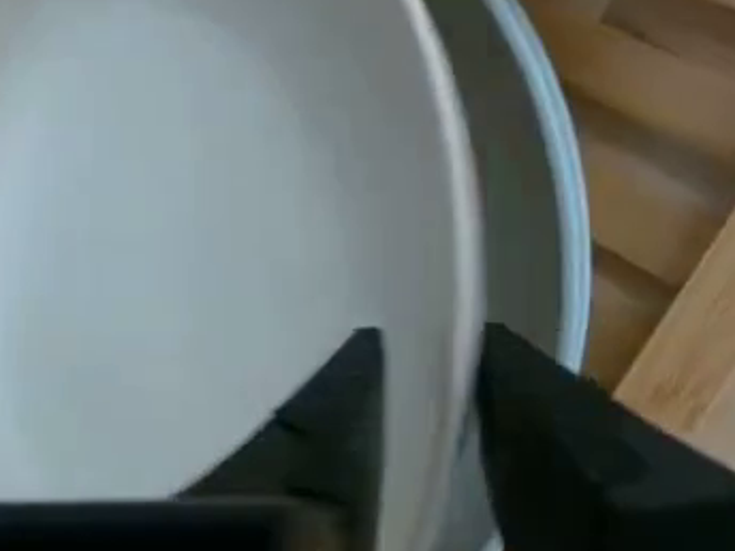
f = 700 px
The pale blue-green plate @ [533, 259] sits 5.5 cm from the gripper's fingertips.
